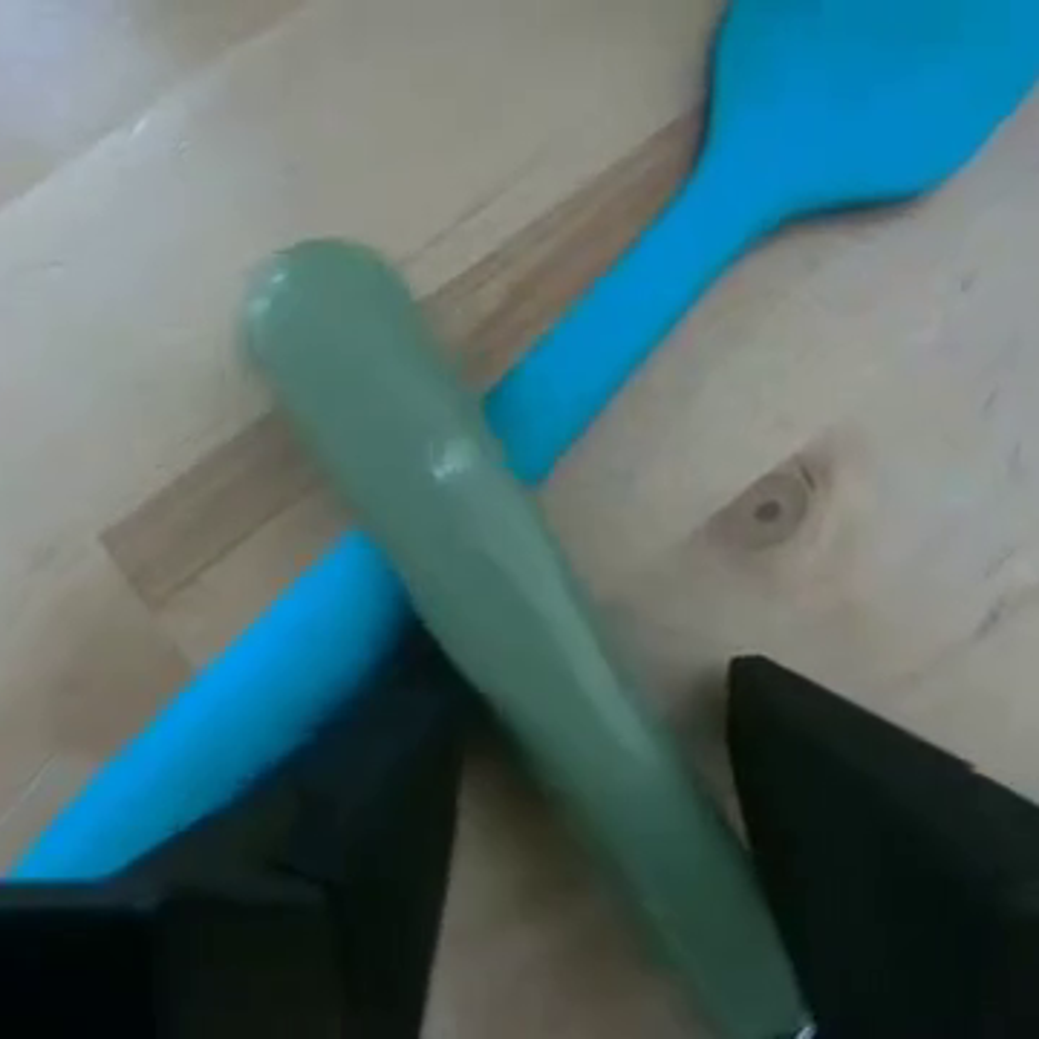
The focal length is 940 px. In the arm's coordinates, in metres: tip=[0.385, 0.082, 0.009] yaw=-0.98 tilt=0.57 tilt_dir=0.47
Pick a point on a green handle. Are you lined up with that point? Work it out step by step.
Green handle: pixel (376, 402)
Going straight down, the gripper lands at: (596, 691)
Offset right in the picture ~ -0.025 m
Offset up in the picture ~ 0.029 m
Picture right, in the arm's axes = (cos(yaw), sin(yaw)) = (cos(-0.98), sin(-0.98)) = (0.557, -0.830)
Picture up, in the arm's axes = (-sin(yaw), cos(yaw)) = (0.830, 0.557)
Move = offset right * picture right + offset up * picture up = -0.025 * (0.557, -0.830) + 0.029 * (0.830, 0.557) = (0.010, 0.037) m
Goal = tip + move = (0.385, 0.082) + (0.010, 0.037) = (0.395, 0.119) m
Length of the move = sqrt(0.010**2 + 0.037**2) = 0.038 m
Lined up (within 0.02 m)? 0.038 >= 0.02, so no
